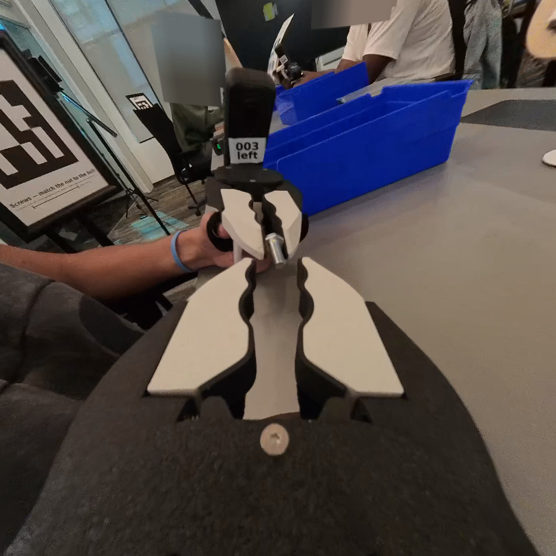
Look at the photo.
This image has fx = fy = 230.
Query: From the camera, how far is the bolt seen at (276, 251) in cm?
Result: 16.2 cm
Query: whats closer to the camera the spot at (233, 59) or the spot at (402, 213)
Result: the spot at (402, 213)
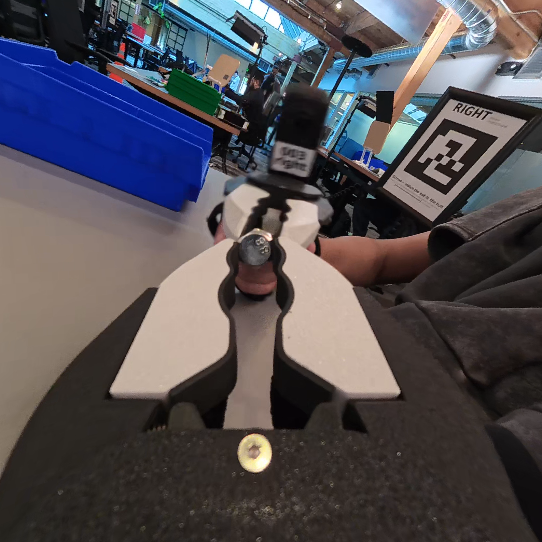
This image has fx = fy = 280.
Query: From the camera, how far is the grey table seen at (37, 271) in cm?
Result: 20.9 cm
Query: whats closer to the camera the blue plastic bin seen at (80, 132) or the spot at (196, 209)
Result: the blue plastic bin seen at (80, 132)
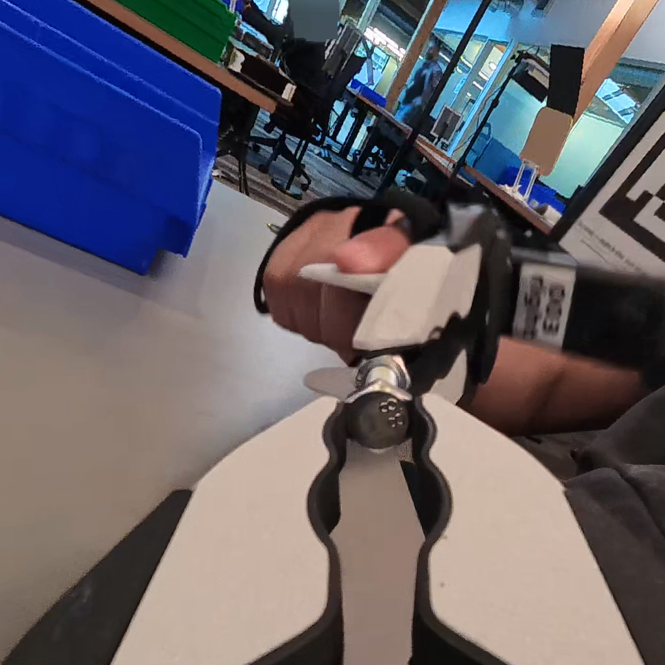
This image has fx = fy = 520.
Query: From the camera, how far is the bolt seen at (381, 410) in cm?
Result: 12.4 cm
Query: whats closer to the camera the spot at (154, 6) or the spot at (383, 317)
Result: the spot at (383, 317)
